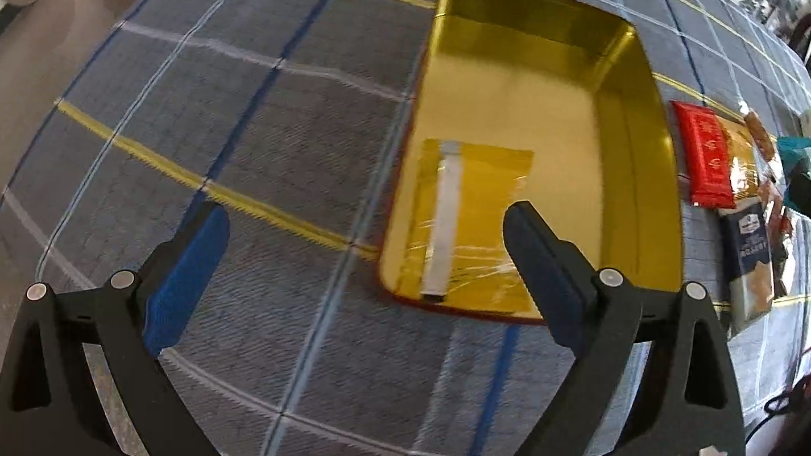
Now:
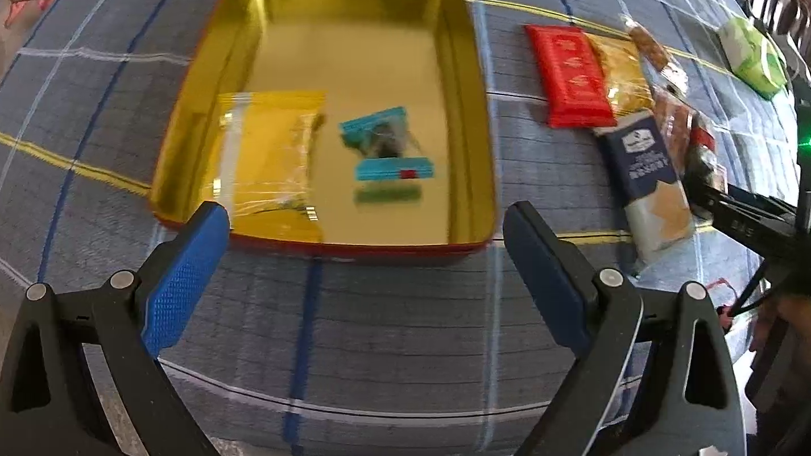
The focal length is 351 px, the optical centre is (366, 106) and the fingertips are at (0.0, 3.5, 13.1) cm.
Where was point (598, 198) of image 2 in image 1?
[714, 273]
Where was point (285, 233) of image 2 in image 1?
[498, 301]
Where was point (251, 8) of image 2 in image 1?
[436, 38]
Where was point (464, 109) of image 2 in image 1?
[639, 184]
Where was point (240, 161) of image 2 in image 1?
[458, 221]
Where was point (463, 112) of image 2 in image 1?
[636, 187]
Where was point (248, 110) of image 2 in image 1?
[459, 161]
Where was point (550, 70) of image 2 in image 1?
[695, 151]
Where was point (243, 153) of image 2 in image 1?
[459, 211]
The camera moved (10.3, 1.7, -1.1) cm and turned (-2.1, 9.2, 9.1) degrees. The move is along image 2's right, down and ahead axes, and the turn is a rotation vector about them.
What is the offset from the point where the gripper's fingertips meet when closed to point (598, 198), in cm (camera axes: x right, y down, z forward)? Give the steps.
In image 1: (714, 273)
Lens distortion: too large to triangulate
Estimated depth ≈ 20.7 cm
Right of the camera ≈ 16.7 cm
Down from the camera ≈ 6.7 cm
From the fingertips = (right, down, depth) - fingertips = (16.7, 6.7, 20.7) - (0.0, 3.5, 13.1) = (16.7, 3.2, 7.6) cm
Between the fingers? no
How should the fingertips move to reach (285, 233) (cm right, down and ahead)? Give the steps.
In image 1: (498, 301)
Lens distortion: too large to triangulate
Estimated depth ≈ 17.8 cm
Right of the camera ≈ -4.4 cm
Down from the camera ≈ 6.9 cm
From the fingertips = (right, down, depth) - fingertips = (-4.4, 6.9, 17.8) - (0.0, 3.5, 13.1) = (-4.4, 3.4, 4.7) cm
Between the fingers? no
